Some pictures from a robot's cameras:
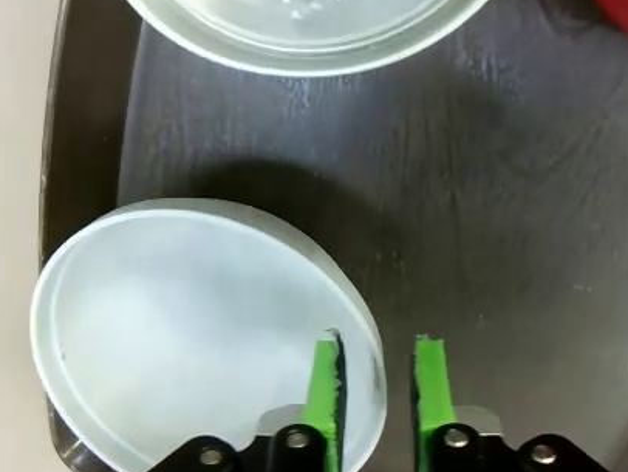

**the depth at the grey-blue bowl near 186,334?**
That's 184 millimetres.

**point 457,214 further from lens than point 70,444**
nope

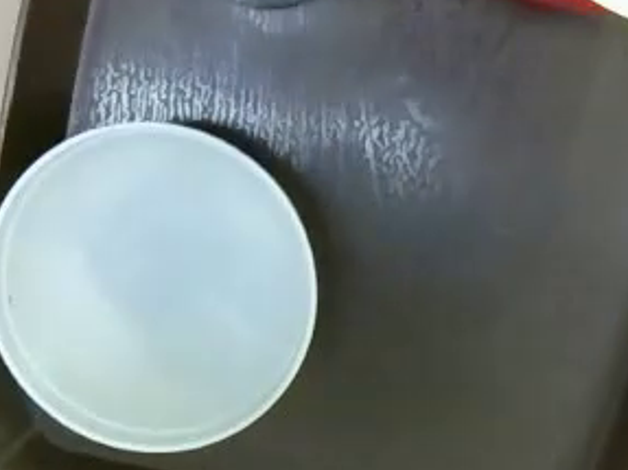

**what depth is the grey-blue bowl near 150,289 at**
Around 309 millimetres.

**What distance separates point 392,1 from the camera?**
294 millimetres or so.

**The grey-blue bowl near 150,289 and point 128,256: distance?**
16 millimetres or so.

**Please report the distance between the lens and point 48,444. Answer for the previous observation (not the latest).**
About 265 millimetres from the camera.

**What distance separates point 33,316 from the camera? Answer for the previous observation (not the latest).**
158 millimetres from the camera.

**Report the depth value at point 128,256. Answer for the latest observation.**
307 millimetres from the camera.

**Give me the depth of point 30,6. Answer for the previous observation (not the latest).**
It's roughly 175 millimetres from the lens.

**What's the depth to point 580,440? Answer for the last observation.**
It's roughly 327 millimetres from the lens.

